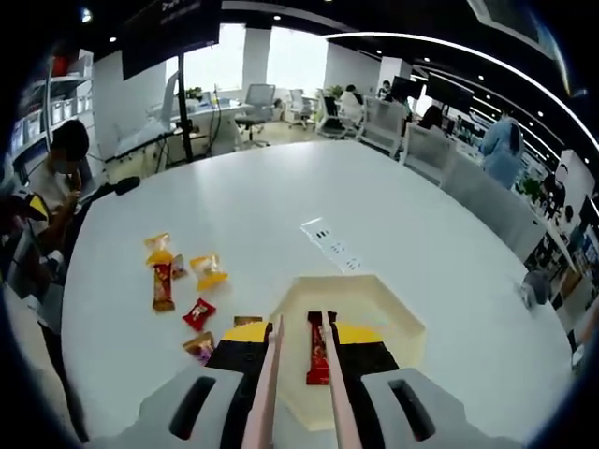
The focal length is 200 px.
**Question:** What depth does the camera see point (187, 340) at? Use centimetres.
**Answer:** 19.4 centimetres

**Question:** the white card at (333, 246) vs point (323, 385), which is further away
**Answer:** The white card at (333, 246)

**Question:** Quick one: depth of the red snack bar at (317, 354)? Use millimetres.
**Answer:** 193 millimetres

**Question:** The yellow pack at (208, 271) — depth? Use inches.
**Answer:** 9.8 inches

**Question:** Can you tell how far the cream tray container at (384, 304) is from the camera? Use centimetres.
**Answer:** 25.1 centimetres

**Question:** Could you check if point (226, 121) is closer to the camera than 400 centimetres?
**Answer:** Yes

